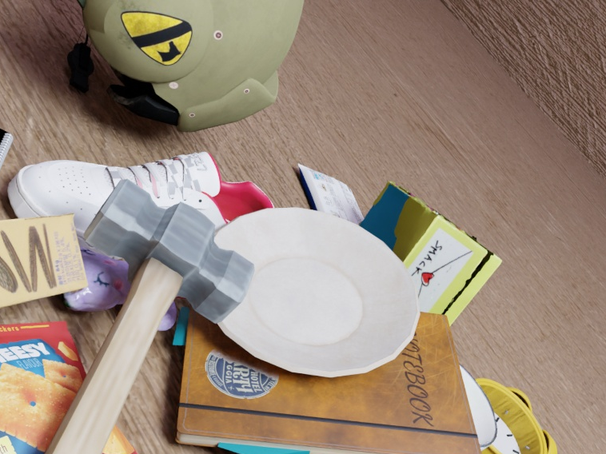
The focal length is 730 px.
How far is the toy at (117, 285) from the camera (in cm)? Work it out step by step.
Opposite edges: (65, 293), (169, 329)
Actual span ≈ 8.7 cm
Apparent span = √((169 − 65)² + (329 − 293)²) = 110 px
Depth = focal length × actual span ÷ apparent span = 730 × 8.7 ÷ 110 = 57.7 cm
